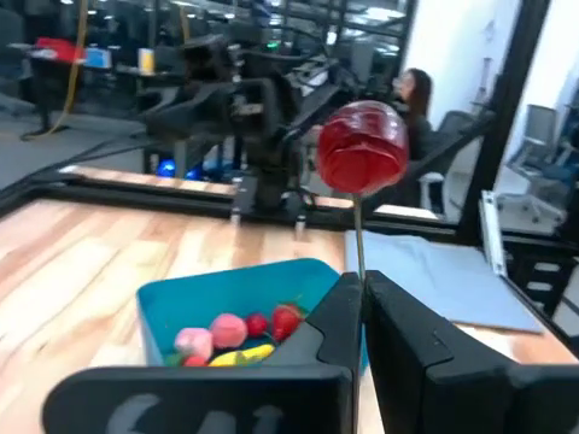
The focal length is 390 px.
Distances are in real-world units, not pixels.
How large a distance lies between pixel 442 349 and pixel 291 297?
0.36 m

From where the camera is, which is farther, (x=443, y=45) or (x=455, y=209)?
(x=443, y=45)

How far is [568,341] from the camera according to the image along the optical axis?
1.436ft

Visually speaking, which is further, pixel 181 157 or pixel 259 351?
pixel 181 157

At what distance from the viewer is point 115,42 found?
3.73 metres

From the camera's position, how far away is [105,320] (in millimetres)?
390

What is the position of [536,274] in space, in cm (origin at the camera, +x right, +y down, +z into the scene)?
(47.7, 11.1, 71.1)

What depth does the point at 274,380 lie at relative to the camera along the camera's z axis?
1.37 inches

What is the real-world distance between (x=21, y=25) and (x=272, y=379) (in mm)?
4818

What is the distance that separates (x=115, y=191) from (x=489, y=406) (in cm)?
72.0

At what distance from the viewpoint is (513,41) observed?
58.7 cm

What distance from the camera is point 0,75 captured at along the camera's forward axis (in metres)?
3.94

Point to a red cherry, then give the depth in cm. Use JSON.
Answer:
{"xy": [361, 146], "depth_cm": 9.0}

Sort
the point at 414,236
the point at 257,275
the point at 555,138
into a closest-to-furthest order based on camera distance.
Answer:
the point at 257,275 → the point at 414,236 → the point at 555,138

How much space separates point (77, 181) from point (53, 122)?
3731 mm

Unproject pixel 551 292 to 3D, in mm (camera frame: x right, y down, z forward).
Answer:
(518, 149, 722)

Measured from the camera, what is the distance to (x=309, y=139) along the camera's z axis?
0.65 metres

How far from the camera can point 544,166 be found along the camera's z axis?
3487mm
